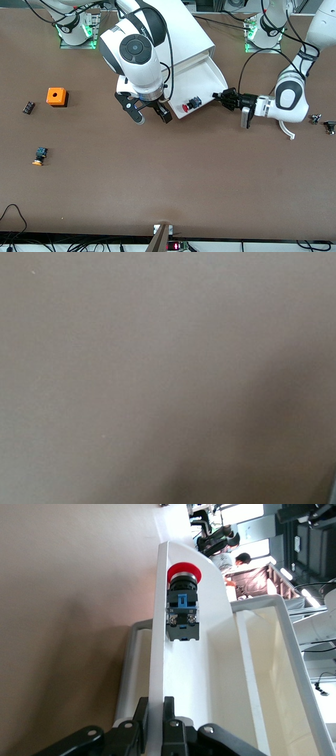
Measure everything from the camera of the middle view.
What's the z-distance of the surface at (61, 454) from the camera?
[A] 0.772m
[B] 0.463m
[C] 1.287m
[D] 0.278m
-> B
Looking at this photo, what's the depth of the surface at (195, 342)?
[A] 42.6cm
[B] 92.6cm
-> A
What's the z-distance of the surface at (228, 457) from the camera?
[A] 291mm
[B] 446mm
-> B
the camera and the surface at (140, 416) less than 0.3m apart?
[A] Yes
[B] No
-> B
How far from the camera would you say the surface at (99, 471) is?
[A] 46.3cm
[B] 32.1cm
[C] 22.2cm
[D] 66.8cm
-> A
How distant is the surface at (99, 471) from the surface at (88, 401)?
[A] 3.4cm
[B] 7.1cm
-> B
